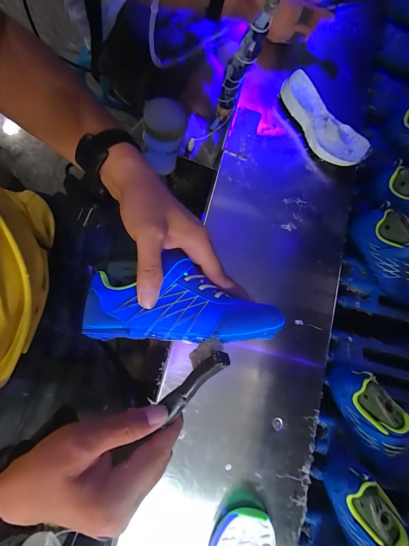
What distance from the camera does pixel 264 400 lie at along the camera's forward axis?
375 mm

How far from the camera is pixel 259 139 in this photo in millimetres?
420

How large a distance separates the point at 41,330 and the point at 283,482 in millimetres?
413

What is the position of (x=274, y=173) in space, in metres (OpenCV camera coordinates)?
(0.116, -0.165, 0.419)

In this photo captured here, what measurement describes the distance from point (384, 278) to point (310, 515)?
397mm

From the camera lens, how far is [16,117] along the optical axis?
0.286 metres

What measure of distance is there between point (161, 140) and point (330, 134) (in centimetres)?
28.8

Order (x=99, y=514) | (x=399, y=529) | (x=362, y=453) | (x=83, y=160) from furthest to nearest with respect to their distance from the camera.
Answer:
(x=362, y=453) → (x=399, y=529) → (x=83, y=160) → (x=99, y=514)

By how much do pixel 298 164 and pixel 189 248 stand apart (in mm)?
306

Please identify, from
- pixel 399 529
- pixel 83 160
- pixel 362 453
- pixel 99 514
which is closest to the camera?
pixel 99 514

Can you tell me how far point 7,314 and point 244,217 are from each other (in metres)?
0.347

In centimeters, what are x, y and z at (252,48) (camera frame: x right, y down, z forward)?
(5.6, -26.2, 29.4)

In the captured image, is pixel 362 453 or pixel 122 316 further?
pixel 362 453

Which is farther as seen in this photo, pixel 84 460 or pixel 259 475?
pixel 259 475

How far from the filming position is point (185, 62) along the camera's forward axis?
0.484m

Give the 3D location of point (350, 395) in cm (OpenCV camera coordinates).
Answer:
(22.0, 18.5, 38.2)

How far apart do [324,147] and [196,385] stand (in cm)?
43.4

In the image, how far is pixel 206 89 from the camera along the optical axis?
0.553m

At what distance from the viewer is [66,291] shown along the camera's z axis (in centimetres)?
39.9

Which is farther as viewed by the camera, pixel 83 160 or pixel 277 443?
pixel 277 443

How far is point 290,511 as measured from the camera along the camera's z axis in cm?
34.8

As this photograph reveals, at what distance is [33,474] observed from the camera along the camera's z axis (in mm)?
181

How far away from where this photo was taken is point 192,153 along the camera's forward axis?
0.465 metres
